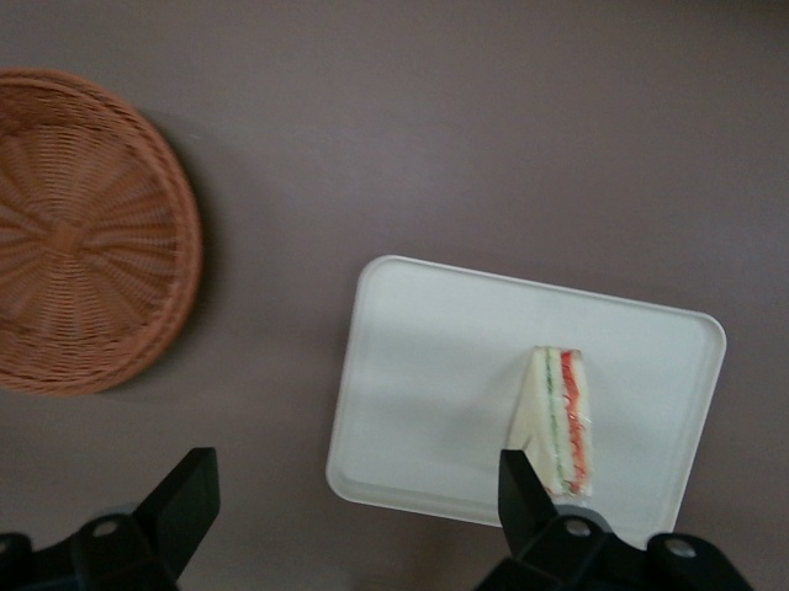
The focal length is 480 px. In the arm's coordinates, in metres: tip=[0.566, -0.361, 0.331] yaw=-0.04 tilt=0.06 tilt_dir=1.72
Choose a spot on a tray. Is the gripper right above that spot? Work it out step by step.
Tray: at (419, 368)
Where the gripper would land: (387, 318)
Gap right in the picture ~ 0.032 m
Gap up in the picture ~ -0.053 m
Picture right, in the arm's axes = (cos(yaw), sin(yaw)) = (cos(-0.04), sin(-0.04)) = (0.999, -0.040)
Picture up, in the arm's axes = (-sin(yaw), cos(yaw)) = (0.040, 0.999)
Move = gap right * picture right + gap up * picture up = 0.032 * (0.999, -0.040) + (-0.053) * (0.040, 0.999) = (0.030, -0.054) m
New position = tip + move = (0.566, -0.361) + (0.030, -0.054) = (0.596, -0.415) m
Length of the move = sqrt(0.030**2 + (-0.054)**2) = 0.062 m
Lined up (within 0.02 m)? 0.062 >= 0.02, so no
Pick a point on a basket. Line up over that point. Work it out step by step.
Basket: at (85, 234)
Where the gripper would land: (387, 318)
Gap right in the picture ~ -0.295 m
Gap up in the picture ~ 0.087 m
Picture right, in the arm's axes = (cos(yaw), sin(yaw)) = (cos(-0.04), sin(-0.04)) = (0.999, -0.040)
Picture up, in the arm's axes = (-sin(yaw), cos(yaw)) = (0.040, 0.999)
Move = gap right * picture right + gap up * picture up = -0.295 * (0.999, -0.040) + 0.087 * (0.040, 0.999) = (-0.291, 0.099) m
New position = tip + move = (0.566, -0.361) + (-0.291, 0.099) = (0.275, -0.262) m
Length of the move = sqrt((-0.291)**2 + 0.099**2) = 0.307 m
Lined up before moving (within 0.02 m)? 0.307 >= 0.02, so no
